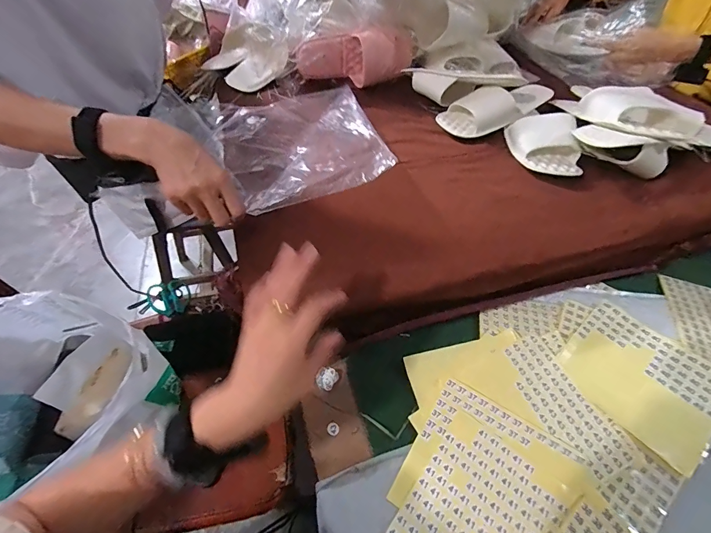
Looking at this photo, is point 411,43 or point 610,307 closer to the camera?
point 610,307

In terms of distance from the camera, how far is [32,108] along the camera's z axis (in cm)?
42.7

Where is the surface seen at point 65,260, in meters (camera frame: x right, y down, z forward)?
(-1.182, -0.023, 1.447)

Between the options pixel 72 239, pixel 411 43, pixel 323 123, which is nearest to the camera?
pixel 323 123

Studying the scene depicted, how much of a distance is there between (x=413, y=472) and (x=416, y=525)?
0.155 feet

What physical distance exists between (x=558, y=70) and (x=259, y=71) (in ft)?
2.25

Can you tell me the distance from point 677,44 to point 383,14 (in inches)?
25.63

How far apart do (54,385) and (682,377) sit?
895mm

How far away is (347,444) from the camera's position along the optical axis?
1.355 feet

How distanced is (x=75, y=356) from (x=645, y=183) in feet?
3.14

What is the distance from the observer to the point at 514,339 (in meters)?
0.48

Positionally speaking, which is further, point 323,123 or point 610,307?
point 323,123

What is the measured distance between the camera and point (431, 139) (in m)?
0.61

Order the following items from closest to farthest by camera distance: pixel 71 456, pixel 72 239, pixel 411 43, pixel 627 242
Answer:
pixel 71 456
pixel 627 242
pixel 411 43
pixel 72 239

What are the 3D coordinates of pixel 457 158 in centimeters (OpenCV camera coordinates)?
(16.7, -17.8, 58.2)

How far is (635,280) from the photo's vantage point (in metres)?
0.57

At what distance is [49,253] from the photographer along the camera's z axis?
1.45 metres

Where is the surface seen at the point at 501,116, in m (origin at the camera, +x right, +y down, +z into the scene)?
(0.255, -0.262, 0.622)

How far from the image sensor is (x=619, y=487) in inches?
15.16

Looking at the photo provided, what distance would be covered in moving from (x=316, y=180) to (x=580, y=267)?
0.40 meters

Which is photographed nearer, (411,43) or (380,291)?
(380,291)

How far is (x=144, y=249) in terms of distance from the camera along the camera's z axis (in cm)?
143.6

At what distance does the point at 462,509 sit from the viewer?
36.9 cm
